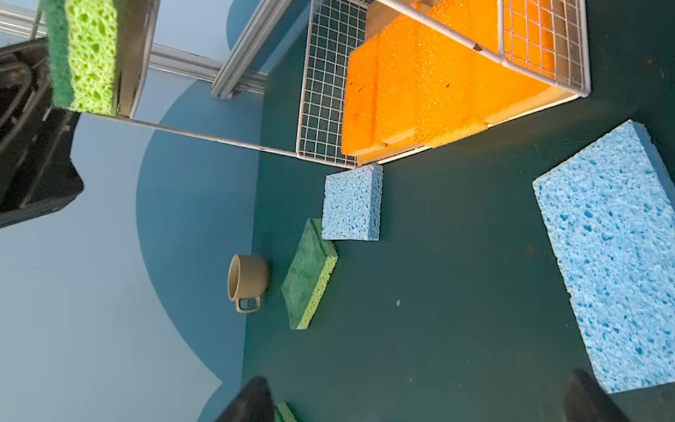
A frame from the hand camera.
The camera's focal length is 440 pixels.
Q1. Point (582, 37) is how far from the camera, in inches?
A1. That's 10.1 inches.

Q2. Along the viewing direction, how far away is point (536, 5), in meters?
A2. About 0.258 meters from the camera.

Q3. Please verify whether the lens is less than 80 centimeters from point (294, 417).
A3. Yes

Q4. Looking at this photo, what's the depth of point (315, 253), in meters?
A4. Maybe 0.572 meters.

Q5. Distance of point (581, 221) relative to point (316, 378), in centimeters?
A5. About 41.1 centimeters.

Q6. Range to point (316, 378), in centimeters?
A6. Its depth is about 57.5 centimeters.

